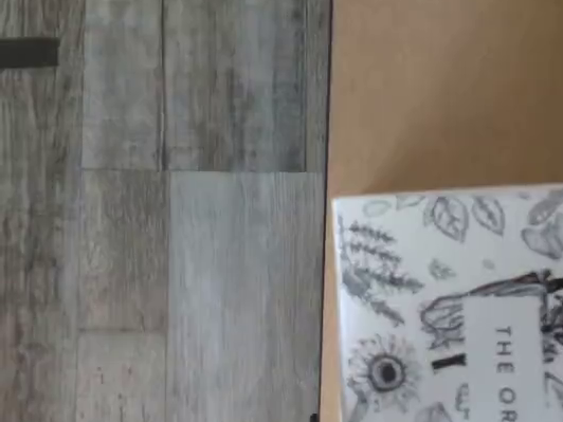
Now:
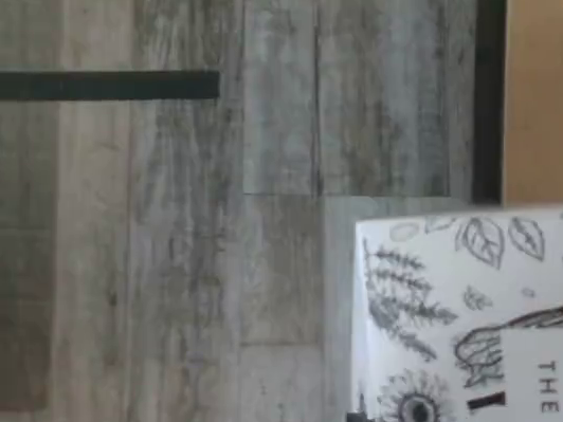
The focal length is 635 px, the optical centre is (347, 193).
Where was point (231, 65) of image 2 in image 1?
[71, 30]
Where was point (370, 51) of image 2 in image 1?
[222, 14]
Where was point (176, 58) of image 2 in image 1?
[14, 25]
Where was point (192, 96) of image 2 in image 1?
[29, 65]
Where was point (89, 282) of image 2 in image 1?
out of view
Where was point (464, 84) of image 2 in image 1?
[323, 49]
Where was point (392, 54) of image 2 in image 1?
[245, 17]
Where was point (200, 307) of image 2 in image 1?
[36, 289]
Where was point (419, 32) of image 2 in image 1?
out of view
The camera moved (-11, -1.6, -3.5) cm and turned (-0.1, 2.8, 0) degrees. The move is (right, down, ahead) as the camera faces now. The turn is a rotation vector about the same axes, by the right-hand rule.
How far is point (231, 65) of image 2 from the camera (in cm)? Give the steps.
Match in image 1: (71, 30)
Lens distortion: small
With the camera's turn undone = (71, 30) rotated by (0.1, -2.8, 0) degrees = (33, 25)
Disparity in x = 33 - 231 = -198 px
Pixels from centre = 33 - 347 = -314 px
Depth = (focal length × move right - pixels from centre × move ahead) / disparity = (635 × (-11) - (-314) × (-3.5)) / (-198) = (-6985 - 1099) / (-198) = -8084 / (-198) = 40.8 cm
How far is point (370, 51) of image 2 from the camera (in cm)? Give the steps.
Match in image 1: (222, 14)
Lens distortion: small
With the camera's turn undone = (222, 14) rotated by (0.1, -2.8, 0) degrees = (189, 11)
Disparity in x = 189 - 370 = -181 px
Pixels from centre = 189 - 347 = -158 px
Depth = (focal length × move right - pixels from centre × move ahead) / disparity = (635 × (-11) - (-158) × (-3.5)) / (-181) = (-6985 - 553) / (-181) = -7538 / (-181) = 41.6 cm
